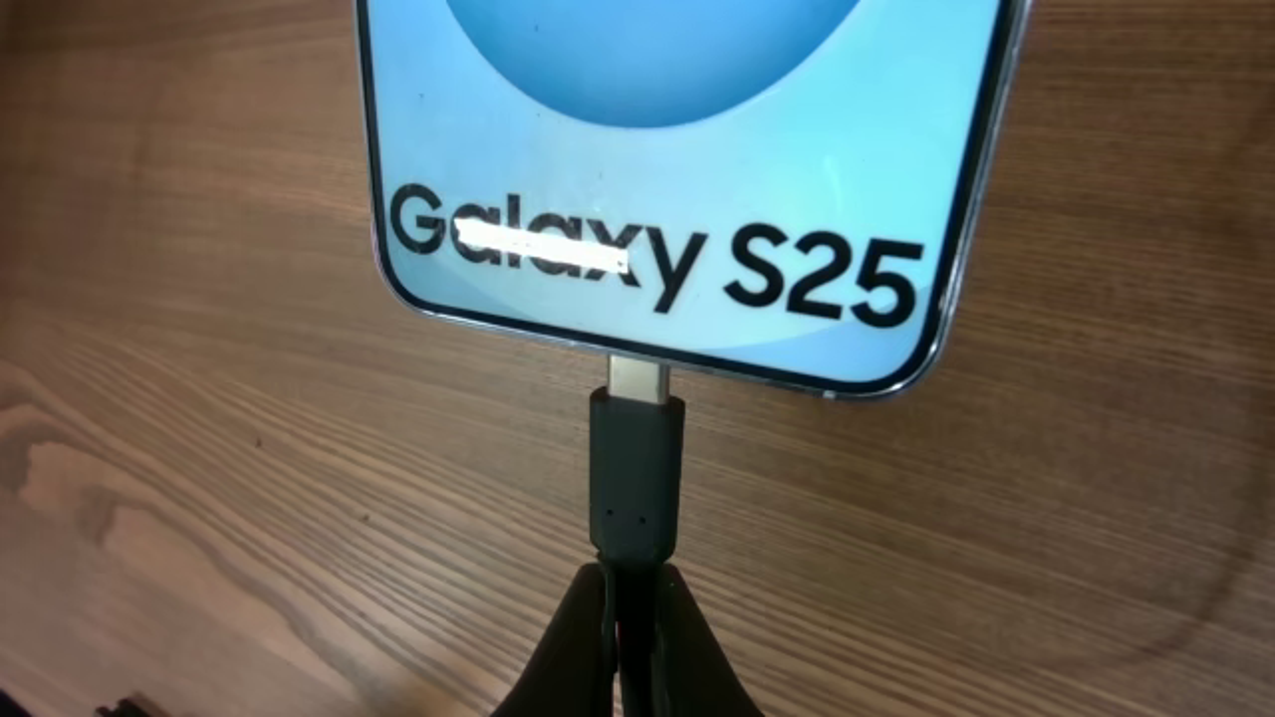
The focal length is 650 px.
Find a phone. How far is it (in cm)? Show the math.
Position in the image: (680, 172)
Opposite edges: (373, 198), (979, 198)
Size in the image = 979 - 373 = 606 px
True size: about 6.5 cm
Distance = focal length * true size / size in the image = 650 * 6.5 / 606 = 7.0 cm
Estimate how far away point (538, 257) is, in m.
0.073
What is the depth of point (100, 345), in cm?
49.4
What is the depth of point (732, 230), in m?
0.066
